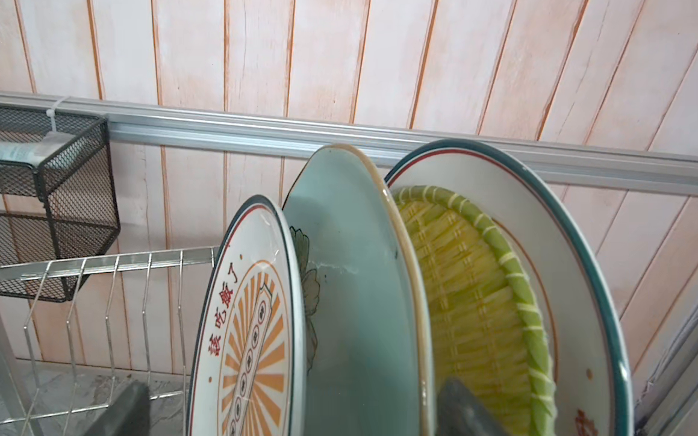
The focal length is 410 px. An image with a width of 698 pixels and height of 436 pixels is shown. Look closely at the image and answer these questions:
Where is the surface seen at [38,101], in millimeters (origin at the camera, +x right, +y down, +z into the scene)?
(-320, -112, 365)

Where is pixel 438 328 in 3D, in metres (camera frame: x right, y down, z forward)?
(0.044, 0.053, 0.227)

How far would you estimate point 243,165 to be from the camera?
1.519 feet

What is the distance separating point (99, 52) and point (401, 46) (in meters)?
0.320

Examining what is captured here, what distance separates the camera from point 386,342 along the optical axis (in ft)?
0.491

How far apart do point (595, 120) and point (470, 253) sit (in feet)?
1.156

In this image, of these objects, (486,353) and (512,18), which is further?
(512,18)

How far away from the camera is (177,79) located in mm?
408

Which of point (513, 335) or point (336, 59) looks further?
point (336, 59)

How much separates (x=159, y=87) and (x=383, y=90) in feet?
0.806

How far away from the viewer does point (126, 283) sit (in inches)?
21.02

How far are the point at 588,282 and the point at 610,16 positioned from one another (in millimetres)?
366

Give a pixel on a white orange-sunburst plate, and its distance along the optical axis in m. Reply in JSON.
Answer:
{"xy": [249, 381], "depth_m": 0.210}

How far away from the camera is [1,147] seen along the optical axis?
0.293 meters

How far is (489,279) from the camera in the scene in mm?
197

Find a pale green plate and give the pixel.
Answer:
(355, 318)

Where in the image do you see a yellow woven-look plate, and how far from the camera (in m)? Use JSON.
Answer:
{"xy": [474, 306], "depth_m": 0.205}

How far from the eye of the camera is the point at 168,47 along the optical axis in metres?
0.390

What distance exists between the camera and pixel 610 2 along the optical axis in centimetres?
41.0

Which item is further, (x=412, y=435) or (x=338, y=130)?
(x=338, y=130)
